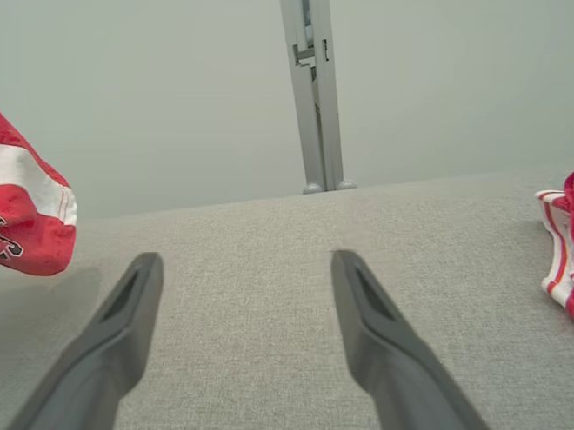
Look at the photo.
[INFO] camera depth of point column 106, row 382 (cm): 7.1
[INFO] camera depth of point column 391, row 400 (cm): 7.6
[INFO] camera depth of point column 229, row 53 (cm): 77.0
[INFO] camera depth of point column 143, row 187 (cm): 90.3
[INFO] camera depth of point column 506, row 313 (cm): 29.3
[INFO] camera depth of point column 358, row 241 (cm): 38.9
